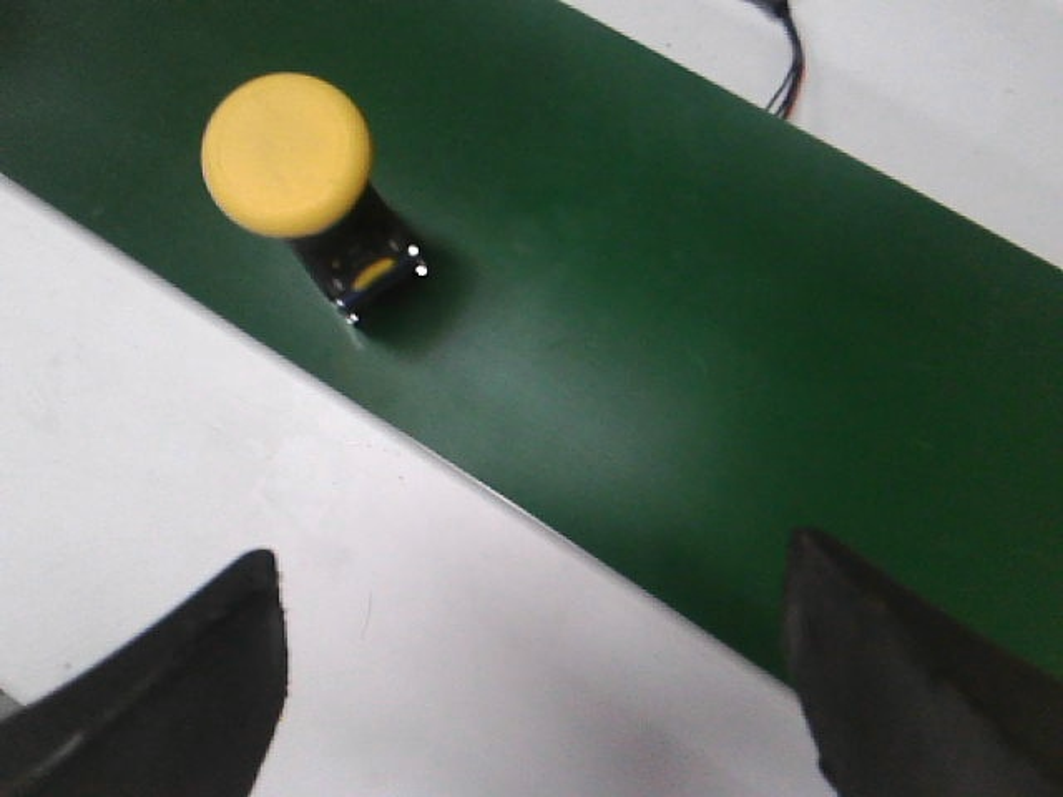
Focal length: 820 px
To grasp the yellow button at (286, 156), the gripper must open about 0.04m.
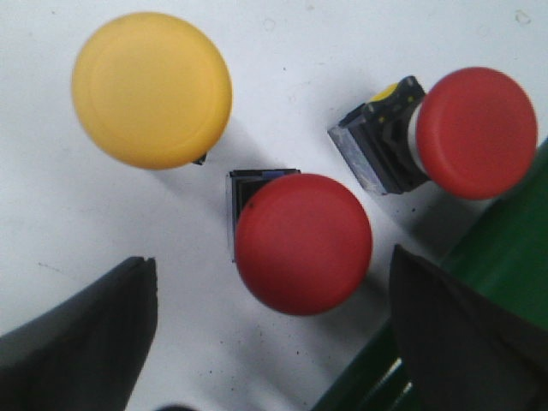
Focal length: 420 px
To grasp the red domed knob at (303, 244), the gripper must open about 0.04m.
